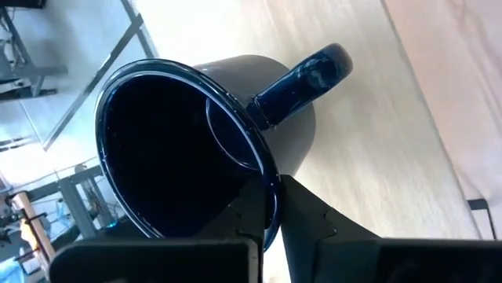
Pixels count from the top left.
- If we keep only the pixel columns to the left of the dark mug at 199,126's center, is the handle at 321,71's center kept?
= no
- Trimming a strip off just one side edge, which side, right or left, would you crop to cut out the dark mug at 199,126 but keep the handle at 321,71?
= left
- If a torch held at the camera lights two identical objects, which ends up lit more weakly, the dark mug at 199,126 or the handle at 321,71?
= the dark mug
